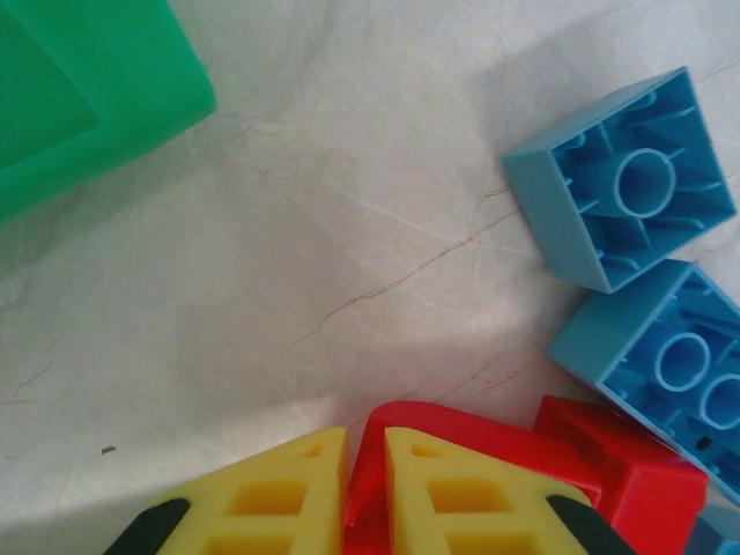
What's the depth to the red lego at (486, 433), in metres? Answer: It's about 0.100 metres away.
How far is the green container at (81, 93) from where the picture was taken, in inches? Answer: Looks like 2.2 inches.
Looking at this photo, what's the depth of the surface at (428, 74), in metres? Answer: That's 0.098 metres.
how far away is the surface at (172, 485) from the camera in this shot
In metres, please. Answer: 0.105 metres or so.
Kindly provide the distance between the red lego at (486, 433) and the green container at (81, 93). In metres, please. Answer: Roughly 0.095 metres in a straight line.
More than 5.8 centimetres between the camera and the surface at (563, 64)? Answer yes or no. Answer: Yes
